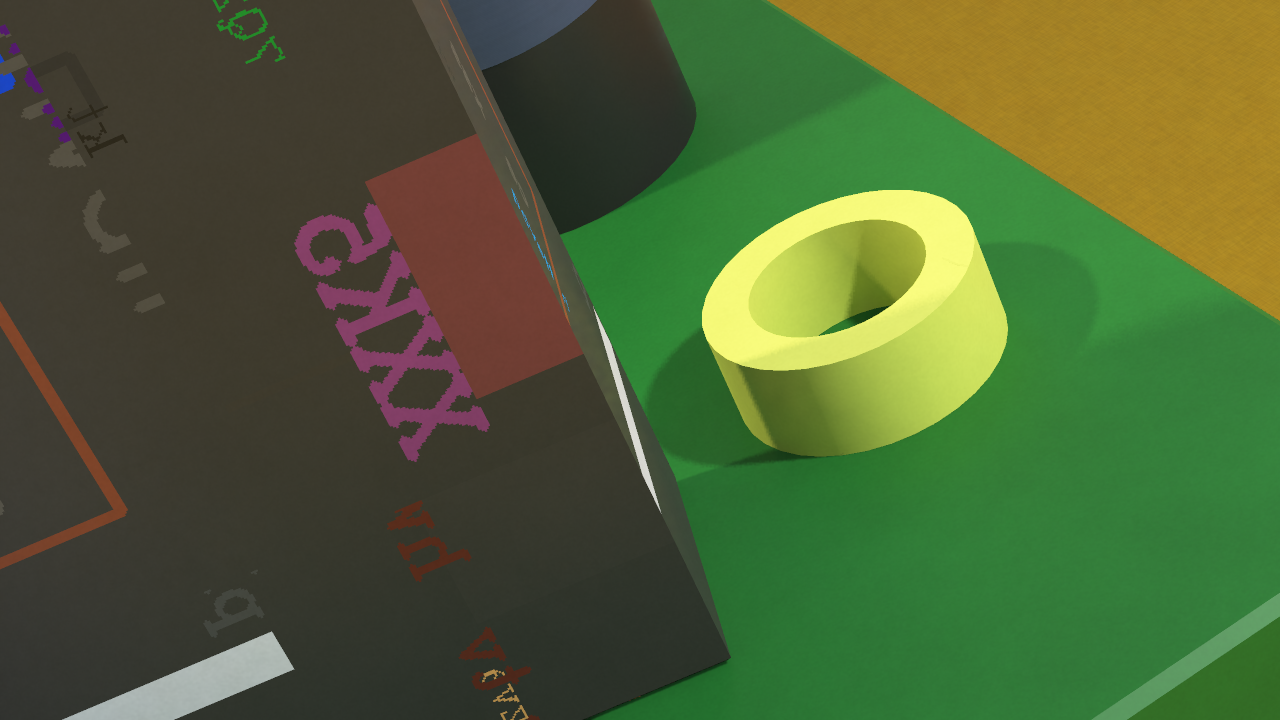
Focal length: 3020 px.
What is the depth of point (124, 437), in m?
0.436
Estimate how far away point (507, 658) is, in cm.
46.8
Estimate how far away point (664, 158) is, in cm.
60.2
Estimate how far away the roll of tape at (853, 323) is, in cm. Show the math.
Real size ~ 4.8 cm
Opposite edges: (723, 376), (988, 270)
Size in the image = sqrt((988 - 723)**2 + (376 - 270)**2) = 285 px
Depth = focal length * real size / size in the image = 3020 * 4.8 / 285 = 50.9 cm
